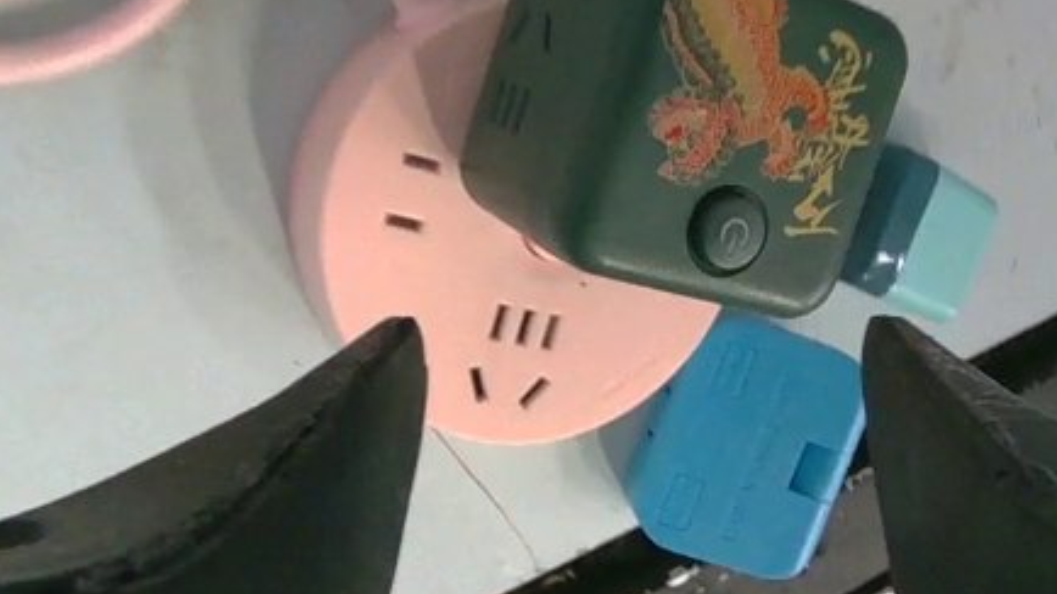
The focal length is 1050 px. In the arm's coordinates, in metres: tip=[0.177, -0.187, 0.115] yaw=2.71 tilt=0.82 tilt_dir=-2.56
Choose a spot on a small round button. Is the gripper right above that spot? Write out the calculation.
Small round button: pixel (726, 225)
Spot straight below the gripper: (458, 234)
Offset right in the picture ~ 0.025 m
Offset up in the picture ~ 0.011 m
Picture right, in the arm's axes = (cos(yaw), sin(yaw)) = (cos(2.71), sin(2.71)) = (-0.908, 0.418)
Picture up, in the arm's axes = (-sin(yaw), cos(yaw)) = (-0.418, -0.908)
Move = offset right * picture right + offset up * picture up = 0.025 * (-0.908, 0.418) + 0.011 * (-0.418, -0.908) = (-0.027, 0.000) m
Target = tip + move = (0.177, -0.187) + (-0.027, 0.000) = (0.150, -0.187) m
Distance to move = sqrt((-0.027)**2 + 0.000**2) = 0.027 m
Lined up (within 0.02 m)? 0.027 >= 0.02, so no
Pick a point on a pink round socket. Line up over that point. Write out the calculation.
Pink round socket: pixel (556, 346)
Spot straight below the gripper: (458, 234)
Offset right in the picture ~ 0.022 m
Offset up in the picture ~ -0.028 m
Picture right, in the arm's axes = (cos(yaw), sin(yaw)) = (cos(2.71), sin(2.71)) = (-0.908, 0.418)
Picture up, in the arm's axes = (-sin(yaw), cos(yaw)) = (-0.418, -0.908)
Move = offset right * picture right + offset up * picture up = 0.022 * (-0.908, 0.418) + (-0.028) * (-0.418, -0.908) = (-0.008, 0.035) m
Target = tip + move = (0.177, -0.187) + (-0.008, 0.035) = (0.169, -0.152) m
Distance to move = sqrt((-0.008)**2 + 0.035**2) = 0.036 m
Lined up already (within 0.02 m)? 0.036 >= 0.02, so no
